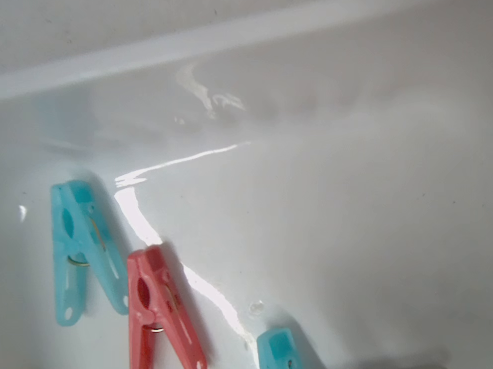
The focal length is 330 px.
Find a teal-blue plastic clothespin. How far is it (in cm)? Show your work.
Pixel: (84, 246)
Opposite edges: (54, 254), (118, 250)
Span in pixels = sqrt((118 - 54)**2 + (254 - 250)**2) = 64 px
Physical span ~ 2.6 cm
Distance = focal length * physical span / span in pixels = 330 * 2.6 / 64 = 13.4 cm
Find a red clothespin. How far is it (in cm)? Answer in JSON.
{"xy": [157, 308], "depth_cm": 13.5}
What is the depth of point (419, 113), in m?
0.134
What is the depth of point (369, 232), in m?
0.140
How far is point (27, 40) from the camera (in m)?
0.144
